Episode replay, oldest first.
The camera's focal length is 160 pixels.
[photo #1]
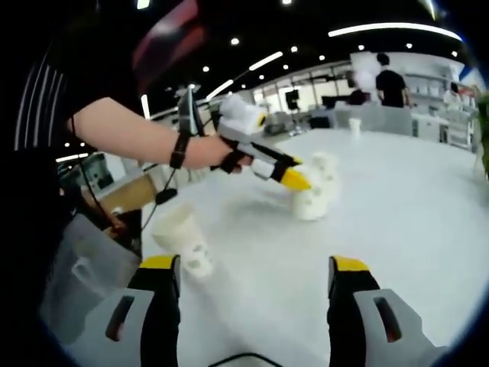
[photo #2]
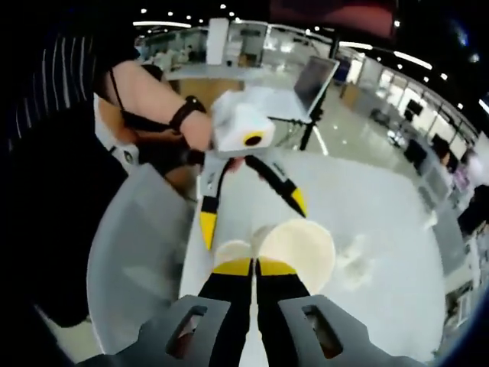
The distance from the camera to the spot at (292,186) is 25.0 centimetres.
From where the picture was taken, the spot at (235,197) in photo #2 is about 45.5 centimetres away.
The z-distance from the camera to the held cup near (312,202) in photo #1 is 26.3 centimetres.
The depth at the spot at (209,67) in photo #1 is 342.1 centimetres.
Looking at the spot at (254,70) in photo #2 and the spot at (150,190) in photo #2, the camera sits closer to the spot at (150,190) in photo #2.
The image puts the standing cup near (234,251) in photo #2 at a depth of 27.0 centimetres.
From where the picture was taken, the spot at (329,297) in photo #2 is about 29.2 centimetres away.
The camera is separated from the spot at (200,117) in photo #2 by 24.8 centimetres.
